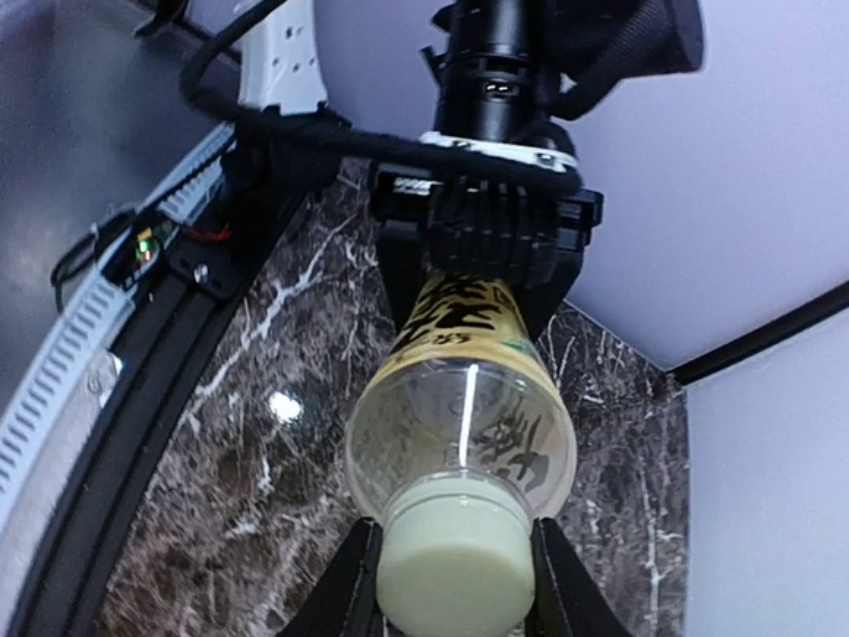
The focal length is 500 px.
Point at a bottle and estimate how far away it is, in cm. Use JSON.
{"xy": [460, 438], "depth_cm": 10.9}
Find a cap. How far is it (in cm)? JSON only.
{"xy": [457, 557], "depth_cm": 7.5}
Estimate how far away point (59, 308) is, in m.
0.32
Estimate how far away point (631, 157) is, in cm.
57.4
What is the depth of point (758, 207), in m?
0.58
